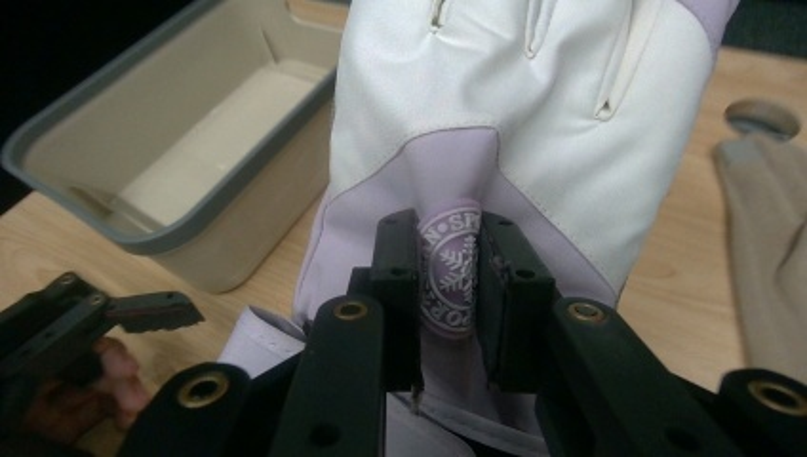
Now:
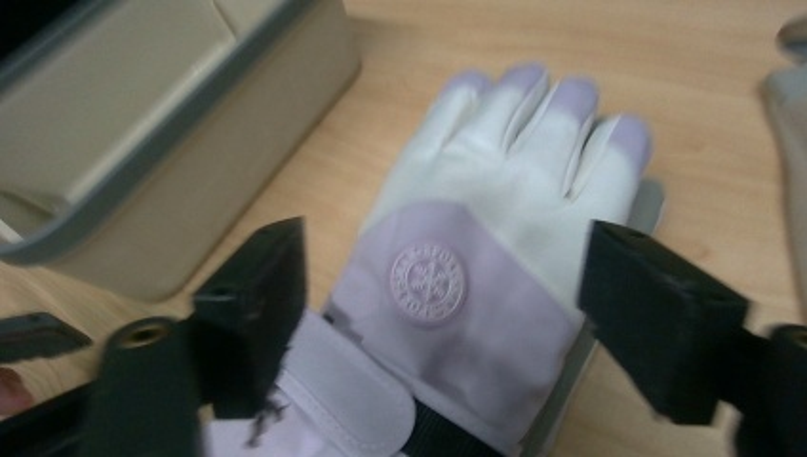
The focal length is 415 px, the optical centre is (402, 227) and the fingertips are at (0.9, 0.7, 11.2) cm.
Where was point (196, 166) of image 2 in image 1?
[275, 181]
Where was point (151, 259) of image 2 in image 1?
[230, 256]
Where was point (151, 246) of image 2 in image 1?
[233, 245]
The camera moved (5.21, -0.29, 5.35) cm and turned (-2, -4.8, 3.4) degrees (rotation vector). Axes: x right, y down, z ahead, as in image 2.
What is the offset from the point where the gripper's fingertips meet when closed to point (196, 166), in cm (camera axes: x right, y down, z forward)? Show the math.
Match in image 1: (275, 181)
Lens distortion: small
Without the rotation = (275, 181) rotated by (2, 4.8, -3.4) degrees = (309, 174)
Parallax in x = 309 - 196 = 113 px
Pixels from centre = 309 - 402 = -93 px
Depth = (focal length * move right - pixels from centre * move ahead) / parallax = (415 * 5.21 - (-93) * 5.35) / 113 = (2162.15 - (-497.55)) / 113 = 2659.7 / 113 = 23.5 cm
Right of the camera = (x - centre x) * depth / focal length = (196 - 402) * 23.5 / 415 = -11.7 cm
Down from the camera = (y - centre y) * depth / focal length = (166 - 227) * 23.5 / 415 = -3.5 cm
From the fingertips = (right, down, depth) - fingertips = (-11.7, -3.5, 23.5) - (0.9, 0.7, 11.2) = (-12.6, -4.2, 12.3) cm
If I closed now, would that point be between the fingertips? no
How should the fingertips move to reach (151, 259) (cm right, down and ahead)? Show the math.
Match in image 1: (230, 256)
Lens distortion: small
Without the rotation = (230, 256) rotated by (2, 4.8, -3.4) degrees = (271, 250)
Parallax in x = 271 - 151 = 120 px
Pixels from centre = 271 - 402 = -131 px
Depth = (focal length * move right - pixels from centre * move ahead) / parallax = (415 * 5.21 - (-131) * 5.35) / 120 = (2162.15 - (-700.85)) / 120 = 2863 / 120 = 23.9 cm
Right of the camera = (x - centre x) * depth / focal length = (151 - 402) * 23.9 / 415 = -14.5 cm
Down from the camera = (y - centre y) * depth / focal length = (259 - 227) * 23.9 / 415 = 1.8 cm
From the fingertips = (right, down, depth) - fingertips = (-14.5, 1.8, 23.9) - (0.9, 0.7, 11.2) = (-15.4, 1.1, 12.7) cm
If I closed now, would that point be between the fingertips? no
